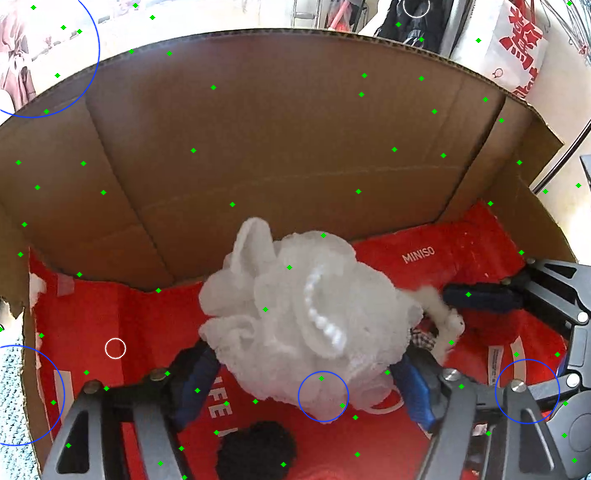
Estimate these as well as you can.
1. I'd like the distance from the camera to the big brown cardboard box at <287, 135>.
~0.093 meters
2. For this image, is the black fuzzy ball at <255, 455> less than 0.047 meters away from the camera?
no
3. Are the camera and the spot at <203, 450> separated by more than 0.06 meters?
yes
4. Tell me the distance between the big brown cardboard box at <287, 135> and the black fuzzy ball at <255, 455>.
~0.133 meters
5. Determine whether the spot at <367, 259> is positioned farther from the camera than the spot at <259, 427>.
yes
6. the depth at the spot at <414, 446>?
~0.101 meters
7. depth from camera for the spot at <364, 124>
~0.099 meters
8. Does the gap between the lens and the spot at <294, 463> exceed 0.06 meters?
yes
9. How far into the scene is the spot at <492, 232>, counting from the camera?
~0.196 meters
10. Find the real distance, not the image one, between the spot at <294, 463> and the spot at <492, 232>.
~0.253 meters
